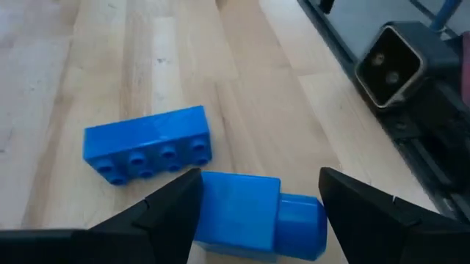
Going by the photo, to move the longer blue brick at pixel x=147, y=143 to where the shorter blue brick at pixel x=246, y=215 is, would you go right or left?
Right.

Which vertical direction in the frame gets the longer blue brick at pixel x=147, y=143 over to the shorter blue brick at pixel x=246, y=215?
Down.

